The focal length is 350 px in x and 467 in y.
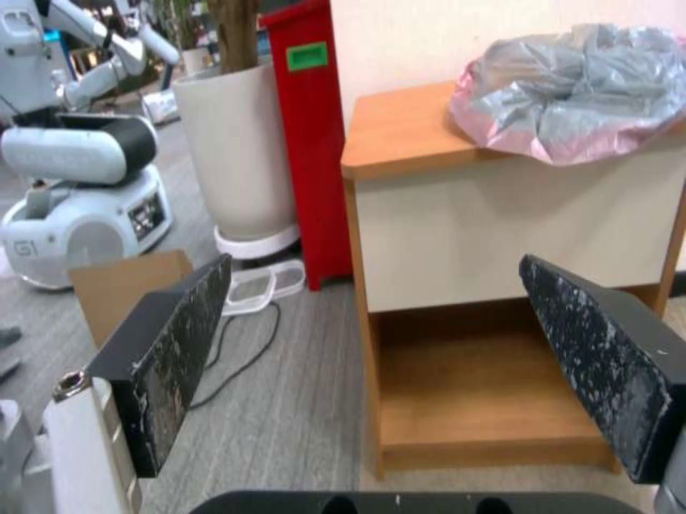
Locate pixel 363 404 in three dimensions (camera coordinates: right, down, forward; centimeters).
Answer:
(4.4, 23.6, 74.1)

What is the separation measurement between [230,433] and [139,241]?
93.1 cm

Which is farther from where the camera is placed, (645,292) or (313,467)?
(313,467)

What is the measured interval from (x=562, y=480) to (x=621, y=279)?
0.931ft

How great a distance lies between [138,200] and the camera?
1381 millimetres

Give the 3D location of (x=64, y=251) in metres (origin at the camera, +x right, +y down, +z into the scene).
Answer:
(-0.996, -0.012, 1.242)

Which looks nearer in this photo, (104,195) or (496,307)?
(496,307)

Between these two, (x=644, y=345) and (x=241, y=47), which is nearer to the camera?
(x=644, y=345)

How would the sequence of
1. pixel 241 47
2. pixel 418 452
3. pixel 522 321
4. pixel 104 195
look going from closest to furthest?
1. pixel 418 452
2. pixel 522 321
3. pixel 241 47
4. pixel 104 195

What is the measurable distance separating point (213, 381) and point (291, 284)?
0.336 metres

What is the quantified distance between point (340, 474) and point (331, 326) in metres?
0.341

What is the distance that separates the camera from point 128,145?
1.294 meters

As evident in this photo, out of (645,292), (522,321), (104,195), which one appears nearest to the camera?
(645,292)

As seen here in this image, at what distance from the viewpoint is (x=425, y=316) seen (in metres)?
0.795

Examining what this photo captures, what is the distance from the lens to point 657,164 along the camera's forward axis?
0.372 metres

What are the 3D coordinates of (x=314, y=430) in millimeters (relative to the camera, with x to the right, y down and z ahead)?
(-58, 266, 711)

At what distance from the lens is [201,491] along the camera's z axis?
0.644m

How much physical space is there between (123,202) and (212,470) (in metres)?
0.985

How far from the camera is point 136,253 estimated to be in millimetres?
1374

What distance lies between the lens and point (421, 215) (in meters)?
0.416

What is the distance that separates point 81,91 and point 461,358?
6.214ft

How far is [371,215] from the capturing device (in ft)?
1.383

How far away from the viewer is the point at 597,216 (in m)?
0.400
